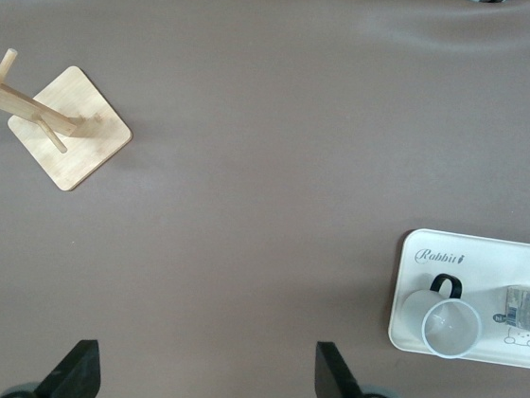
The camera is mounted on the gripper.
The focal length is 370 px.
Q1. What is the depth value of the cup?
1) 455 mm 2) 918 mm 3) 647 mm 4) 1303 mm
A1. 3)

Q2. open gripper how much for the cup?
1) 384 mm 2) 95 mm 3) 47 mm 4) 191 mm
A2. 2)

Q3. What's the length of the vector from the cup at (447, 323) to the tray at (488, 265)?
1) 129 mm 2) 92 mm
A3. 1)

